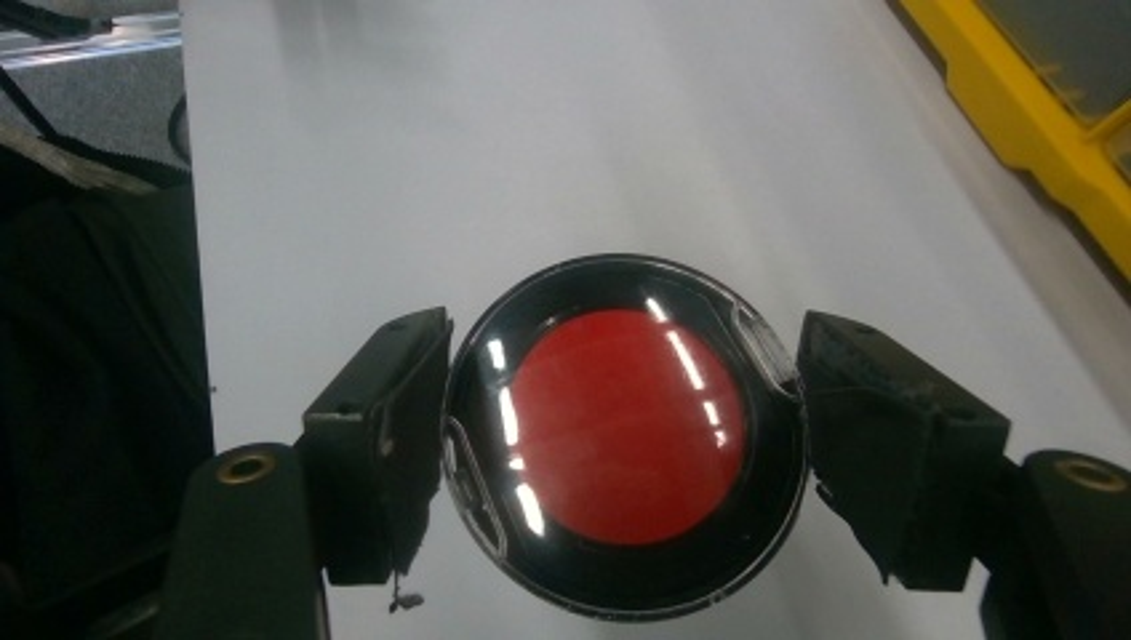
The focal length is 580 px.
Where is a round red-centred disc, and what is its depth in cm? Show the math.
Location: (630, 420)
Endpoints: (513, 426), (745, 426)
Apparent span = 745 − 513 = 232 px
Actual span ≈ 3.4 cm
Depth = focal length × actual span ÷ apparent span = 580 × 3.4 ÷ 232 = 8.5 cm
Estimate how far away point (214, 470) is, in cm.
6.5
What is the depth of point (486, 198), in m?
0.244
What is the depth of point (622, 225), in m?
0.241
